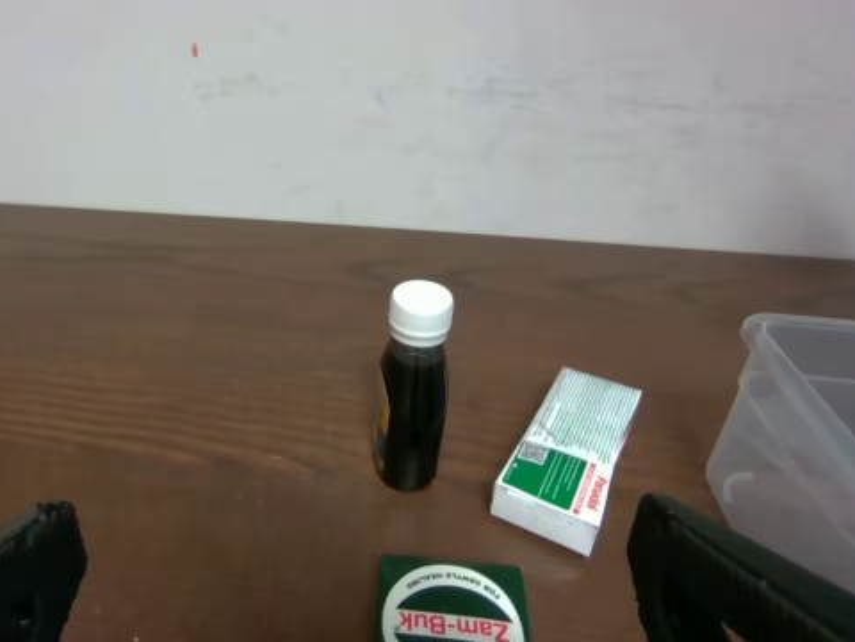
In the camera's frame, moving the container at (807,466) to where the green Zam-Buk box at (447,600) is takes 167mm to the left, 48mm down and 23mm back.
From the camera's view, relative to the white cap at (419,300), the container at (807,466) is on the right.
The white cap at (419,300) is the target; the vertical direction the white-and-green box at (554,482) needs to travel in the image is up.
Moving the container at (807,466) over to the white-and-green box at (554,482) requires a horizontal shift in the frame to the left.
